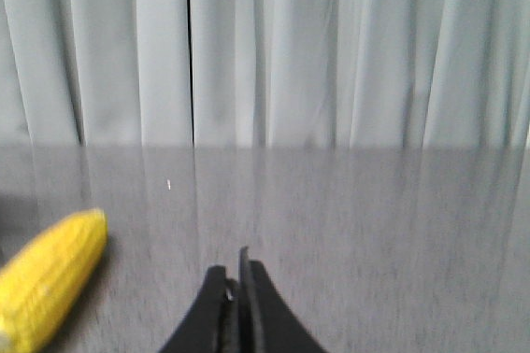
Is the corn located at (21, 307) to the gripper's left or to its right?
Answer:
Left
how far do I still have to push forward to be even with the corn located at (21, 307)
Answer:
13.6 cm
